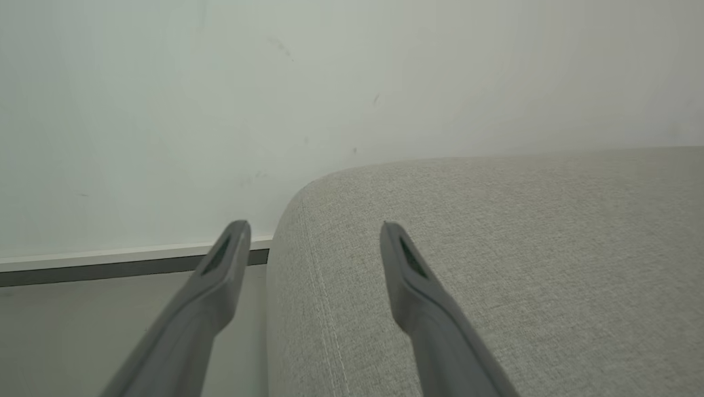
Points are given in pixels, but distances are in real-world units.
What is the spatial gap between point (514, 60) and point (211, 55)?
50.2cm

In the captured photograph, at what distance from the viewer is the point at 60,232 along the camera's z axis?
0.545 metres

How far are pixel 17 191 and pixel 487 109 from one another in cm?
83.7

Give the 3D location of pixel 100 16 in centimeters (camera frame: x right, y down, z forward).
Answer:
(-33.8, -24.6, 41.0)

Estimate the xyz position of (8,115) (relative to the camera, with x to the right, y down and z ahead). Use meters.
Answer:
(-0.512, -0.125, 0.432)

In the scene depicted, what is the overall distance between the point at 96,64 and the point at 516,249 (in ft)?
1.850

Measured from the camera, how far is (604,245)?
235mm

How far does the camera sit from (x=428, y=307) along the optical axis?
0.077 m

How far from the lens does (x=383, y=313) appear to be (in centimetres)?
20.1

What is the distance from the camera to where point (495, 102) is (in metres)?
0.636

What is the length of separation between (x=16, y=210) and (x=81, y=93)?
0.261 m

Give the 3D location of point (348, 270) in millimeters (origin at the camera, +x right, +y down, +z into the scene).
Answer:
(-4, 51, 234)

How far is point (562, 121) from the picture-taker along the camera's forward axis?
27.37 inches

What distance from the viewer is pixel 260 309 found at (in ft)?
1.945

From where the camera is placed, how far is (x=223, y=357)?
511mm

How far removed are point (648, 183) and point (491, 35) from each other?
361mm

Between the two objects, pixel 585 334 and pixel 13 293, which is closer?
pixel 585 334

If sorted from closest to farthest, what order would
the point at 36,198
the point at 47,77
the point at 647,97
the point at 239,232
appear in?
the point at 239,232 → the point at 47,77 → the point at 36,198 → the point at 647,97

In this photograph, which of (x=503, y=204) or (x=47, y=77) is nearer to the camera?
(x=503, y=204)

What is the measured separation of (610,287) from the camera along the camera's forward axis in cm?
20.4

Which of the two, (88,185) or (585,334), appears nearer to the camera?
(585,334)

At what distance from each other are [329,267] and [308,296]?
0.026 metres

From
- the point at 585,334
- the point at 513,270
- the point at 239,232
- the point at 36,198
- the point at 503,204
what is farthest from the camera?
the point at 36,198
